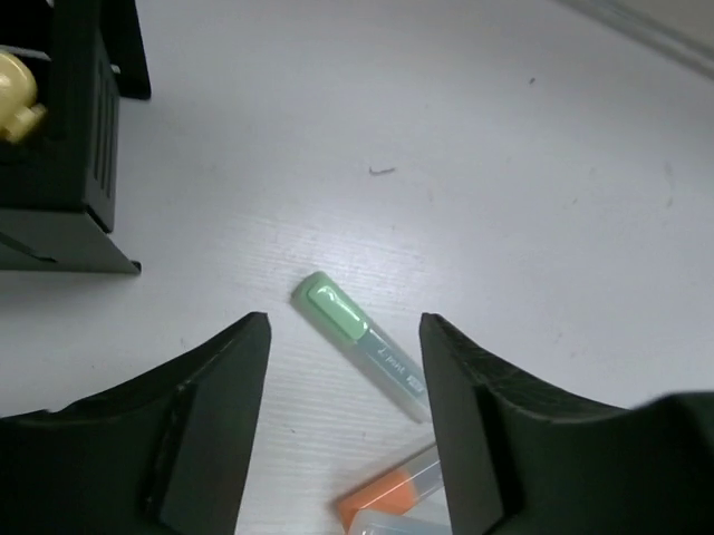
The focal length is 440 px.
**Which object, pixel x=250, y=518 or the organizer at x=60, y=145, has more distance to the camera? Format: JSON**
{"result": "pixel x=250, y=518"}

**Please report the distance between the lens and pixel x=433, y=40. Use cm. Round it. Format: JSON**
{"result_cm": 32}

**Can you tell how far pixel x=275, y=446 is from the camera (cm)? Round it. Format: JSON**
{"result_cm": 24}

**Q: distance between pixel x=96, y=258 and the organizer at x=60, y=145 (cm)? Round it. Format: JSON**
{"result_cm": 9}

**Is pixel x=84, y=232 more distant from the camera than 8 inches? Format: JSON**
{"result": false}

